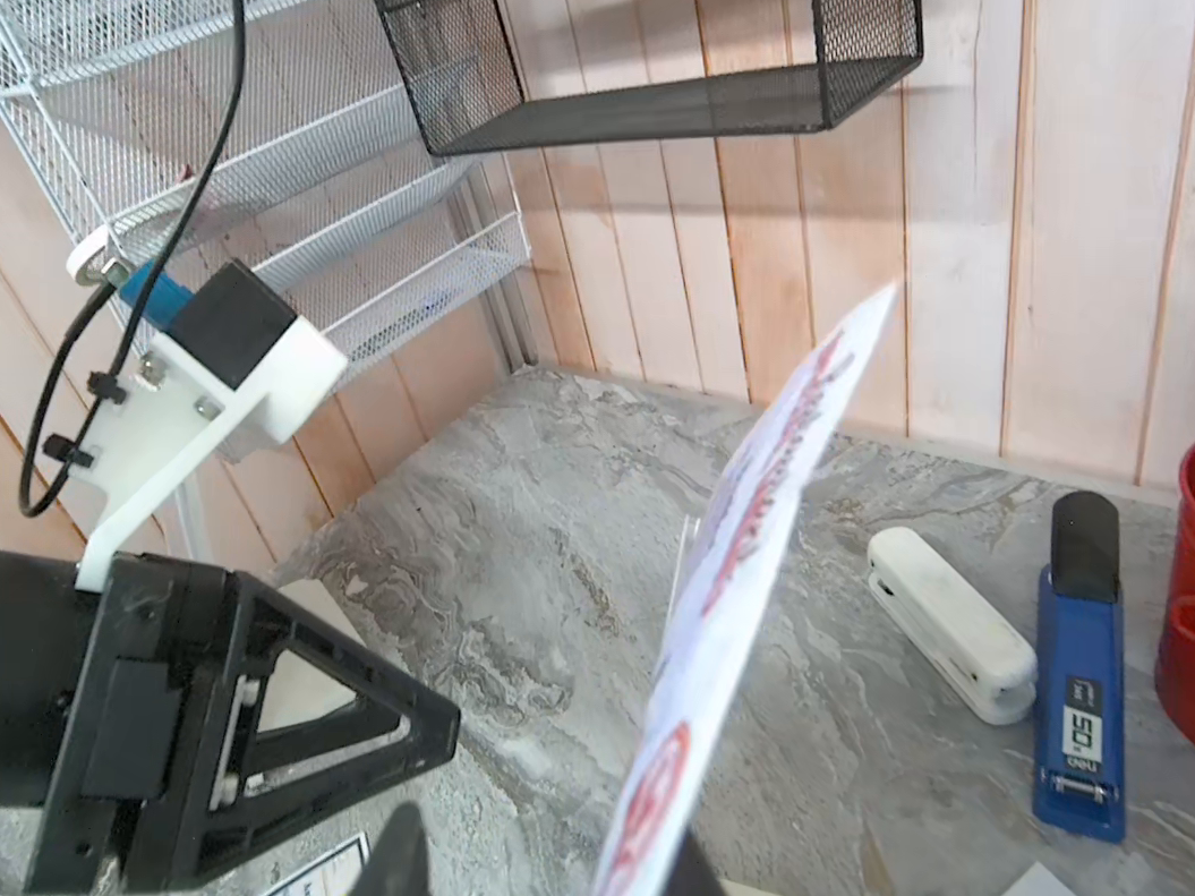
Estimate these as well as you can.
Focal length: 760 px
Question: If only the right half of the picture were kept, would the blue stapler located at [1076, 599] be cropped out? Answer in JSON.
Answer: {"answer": "no"}

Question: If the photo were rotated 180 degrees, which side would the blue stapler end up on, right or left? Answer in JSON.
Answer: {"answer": "left"}

